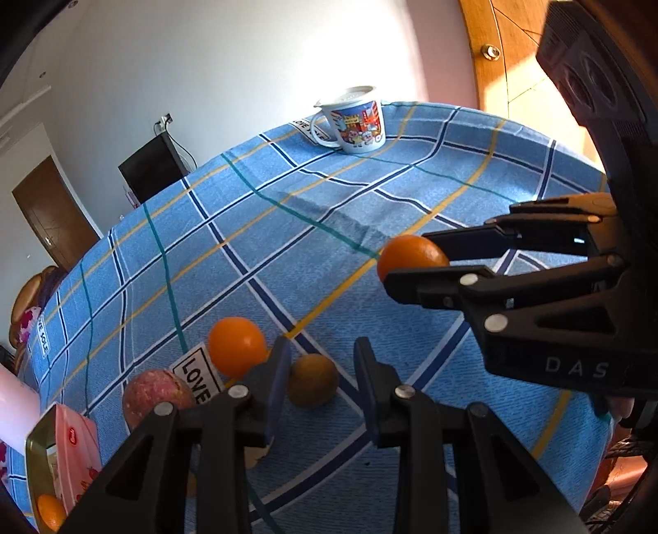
The brown fruit at <312, 379> has a depth from the camera of eleven centimetres.
Of the two, pixel <267, 173> and pixel <515, 364>, the one nearest the camera is pixel <515, 364>.
A string stretched from the brown fruit at <312, 379> to pixel <267, 173> would measure thirty-three centimetres.
Pixel <455, 354> appears at a camera distance of twelve centimetres.
Pixel <463, 256> appears at a camera distance of twelve centimetres.
